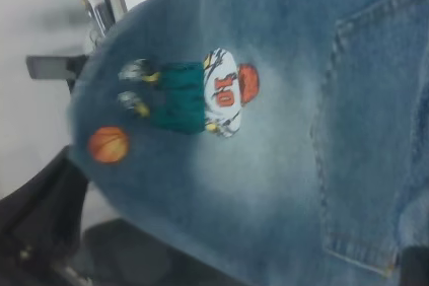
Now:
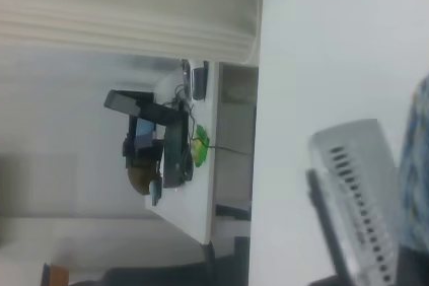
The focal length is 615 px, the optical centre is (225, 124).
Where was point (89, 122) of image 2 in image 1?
[35, 105]
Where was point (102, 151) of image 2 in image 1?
[58, 129]
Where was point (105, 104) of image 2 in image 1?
[33, 77]
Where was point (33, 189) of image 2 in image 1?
[3, 186]
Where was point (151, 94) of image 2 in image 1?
[83, 57]
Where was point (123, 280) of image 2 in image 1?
[102, 235]
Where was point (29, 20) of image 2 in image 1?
out of view
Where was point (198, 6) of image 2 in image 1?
out of view
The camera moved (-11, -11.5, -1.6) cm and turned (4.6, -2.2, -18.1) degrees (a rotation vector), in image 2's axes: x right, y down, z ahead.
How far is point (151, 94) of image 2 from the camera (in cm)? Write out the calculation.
Same point in image 1: (83, 57)
Lens distortion: small
Without the rotation = (83, 57) rotated by (-4.6, 2.2, 18.1) degrees = (128, 70)
Disparity in y = 70 − 94 = -24 px
Pixels from centre = 70 − 124 = -54 px
Depth = (focal length × move down − pixels from centre × move ahead) ÷ disparity = (615 × (-11.5) − (-54) × (-1.6)) ÷ (-24) = (-7072.5 − 86.4) ÷ (-24) = -7158.9 ÷ (-24) = 298.3 cm
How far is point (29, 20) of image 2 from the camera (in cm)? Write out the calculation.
Same point in image 1: out of view, so can't triangulate
Estimated depth ≈ 93.5 cm
